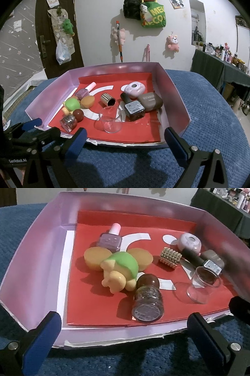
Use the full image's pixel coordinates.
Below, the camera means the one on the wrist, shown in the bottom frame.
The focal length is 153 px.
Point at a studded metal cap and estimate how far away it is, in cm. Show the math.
Location: (170, 257)
Endpoints: (160, 253), (179, 262)
Size in the image = sqrt((179 - 160)^2 + (262 - 253)^2) = 21 px
Physical size: about 3.1 cm
Distance from the camera = focal length * physical size / size in the image = 153 * 3.1 / 21 = 22.6 cm
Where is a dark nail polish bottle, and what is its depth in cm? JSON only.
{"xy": [199, 260], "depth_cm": 22.3}
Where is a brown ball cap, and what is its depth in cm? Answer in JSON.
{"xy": [148, 280], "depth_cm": 16.2}
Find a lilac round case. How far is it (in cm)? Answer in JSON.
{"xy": [189, 243], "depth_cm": 25.0}
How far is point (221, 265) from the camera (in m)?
0.227
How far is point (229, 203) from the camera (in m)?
1.063
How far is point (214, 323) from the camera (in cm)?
16.1
